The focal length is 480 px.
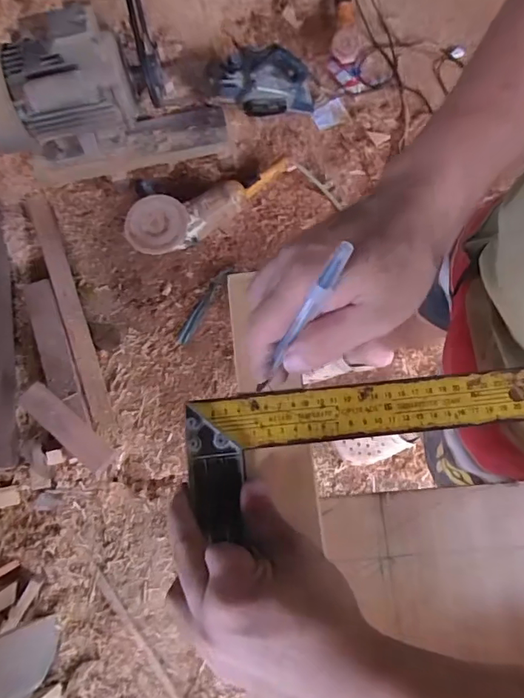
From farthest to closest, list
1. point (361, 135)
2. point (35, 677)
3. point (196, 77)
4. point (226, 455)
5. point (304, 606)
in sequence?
point (361, 135), point (196, 77), point (35, 677), point (226, 455), point (304, 606)

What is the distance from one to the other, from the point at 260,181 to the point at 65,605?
1.249m

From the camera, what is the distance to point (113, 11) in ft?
4.607

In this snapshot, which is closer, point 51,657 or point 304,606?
point 304,606

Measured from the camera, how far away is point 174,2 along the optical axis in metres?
1.410

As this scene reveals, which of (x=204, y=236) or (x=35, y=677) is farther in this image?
(x=204, y=236)

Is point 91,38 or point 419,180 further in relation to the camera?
point 91,38

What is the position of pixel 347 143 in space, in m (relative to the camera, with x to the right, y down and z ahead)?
(0.263, -0.628, 1.459)

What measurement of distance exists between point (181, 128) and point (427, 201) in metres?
1.248

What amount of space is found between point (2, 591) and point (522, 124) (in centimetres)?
134.6

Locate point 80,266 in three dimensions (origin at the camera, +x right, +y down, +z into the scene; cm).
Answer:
(-54.2, -24.6, 142.6)

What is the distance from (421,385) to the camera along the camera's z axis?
35.3 centimetres

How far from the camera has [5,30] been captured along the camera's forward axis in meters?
1.473

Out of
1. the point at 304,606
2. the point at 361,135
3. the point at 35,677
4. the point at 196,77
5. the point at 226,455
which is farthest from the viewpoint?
the point at 361,135

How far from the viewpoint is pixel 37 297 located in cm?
135.5

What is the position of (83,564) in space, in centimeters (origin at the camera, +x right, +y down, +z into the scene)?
(-45.2, 54.8, 121.1)

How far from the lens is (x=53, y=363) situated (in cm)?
130.6

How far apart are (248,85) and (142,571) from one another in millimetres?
1337

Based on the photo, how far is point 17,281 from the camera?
4.574 ft

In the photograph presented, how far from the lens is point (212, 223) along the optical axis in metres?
1.359

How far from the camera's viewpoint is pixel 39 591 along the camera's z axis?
118.6 cm

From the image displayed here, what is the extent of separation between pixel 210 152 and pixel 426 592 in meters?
1.262

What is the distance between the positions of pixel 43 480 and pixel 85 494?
119mm
